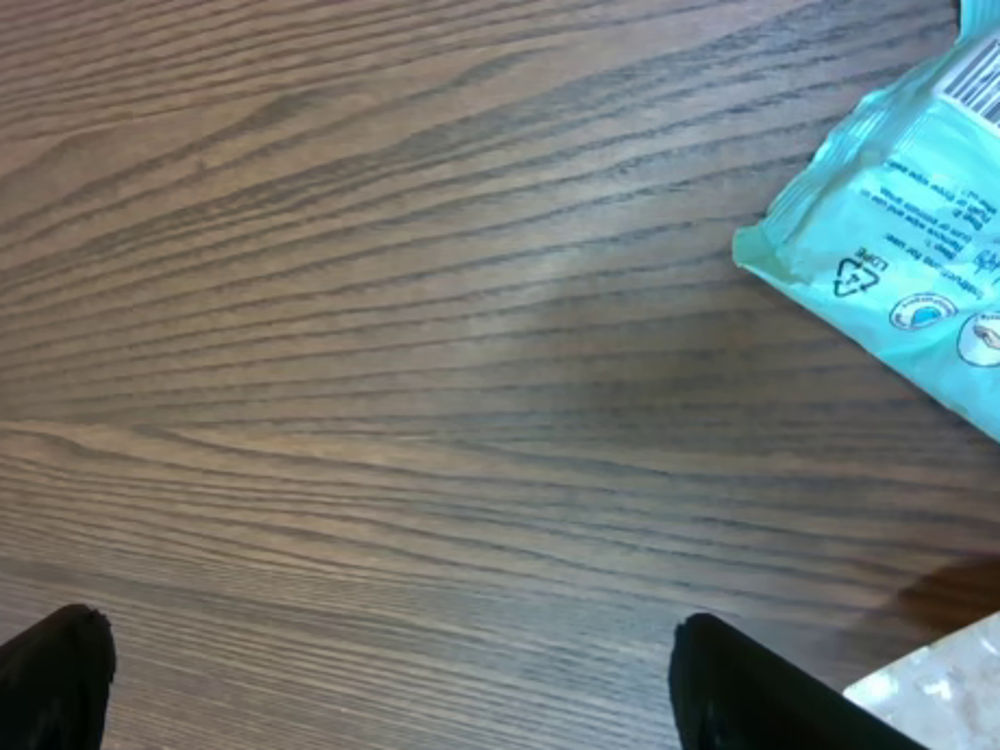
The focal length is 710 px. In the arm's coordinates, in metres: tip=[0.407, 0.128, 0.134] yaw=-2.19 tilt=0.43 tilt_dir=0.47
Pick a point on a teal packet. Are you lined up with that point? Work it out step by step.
Teal packet: pixel (977, 242)
Going straight down, the gripper lands at: (574, 403)
Gap right in the image ≈ 0.088 m
Gap up in the image ≈ 0.052 m
Image right, in the arm's axes = (cos(yaw), sin(yaw)) = (cos(-2.19), sin(-2.19)) = (-0.580, -0.814)
Image up, in the arm's axes = (-sin(yaw), cos(yaw)) = (0.814, -0.580)
Move = gap right × image right + gap up × image up = 0.088 × (-0.580, -0.814) + 0.052 × (0.814, -0.580) = (-0.009, -0.102) m
New position = tip + move = (0.407, 0.128) + (-0.009, -0.102) = (0.398, 0.026) m
Distance to move = √((-0.009)² + (-0.102)²) = 0.102 m
Lined up (within 0.02 m)? 0.102 ≥ 0.02, so no
